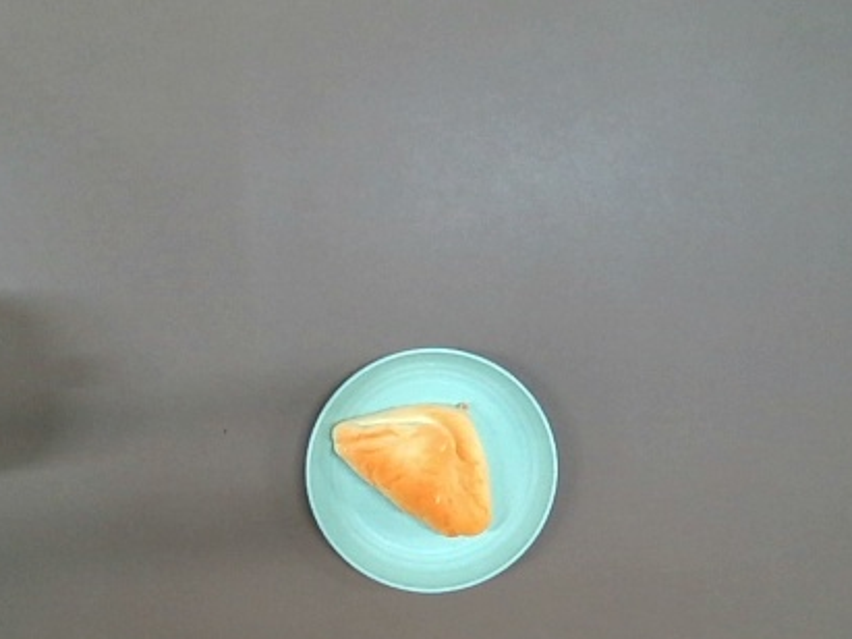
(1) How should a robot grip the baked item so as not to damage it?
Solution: Gently, without squeezing hard
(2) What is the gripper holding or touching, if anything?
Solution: Nothing visible
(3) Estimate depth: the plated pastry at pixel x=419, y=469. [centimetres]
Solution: 61.7 cm
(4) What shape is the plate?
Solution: Round
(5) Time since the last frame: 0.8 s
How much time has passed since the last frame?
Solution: It has been 0.8 seconds since the last frame.
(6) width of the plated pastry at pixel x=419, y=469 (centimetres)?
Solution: 10.5 cm
